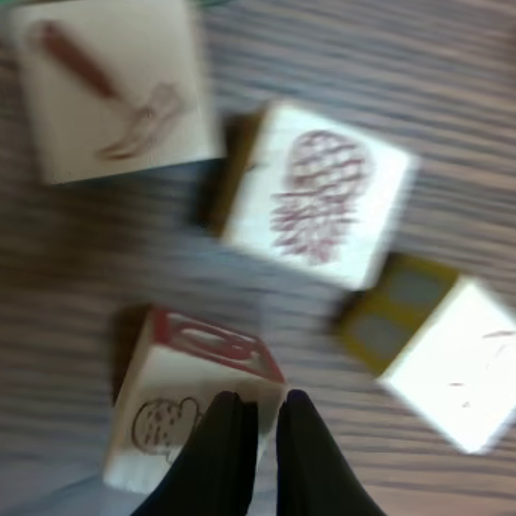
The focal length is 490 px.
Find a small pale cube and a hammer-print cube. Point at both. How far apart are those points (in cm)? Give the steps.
Small pale cube: pixel (453, 352), depth ≈ 10.1 cm
Hammer-print cube: pixel (109, 49), depth ≈ 8.3 cm
Difference in the image plane ≈ 8.6 cm
Depth difference = 10.1 - 8.3 = 1.8 cm
Total distance = √(difference in the image plane² + depth difference²) = √(8.6² + 1.8²) = 8.8 cm
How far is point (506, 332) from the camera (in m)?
0.103
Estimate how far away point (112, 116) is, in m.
0.085
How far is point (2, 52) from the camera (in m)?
0.108
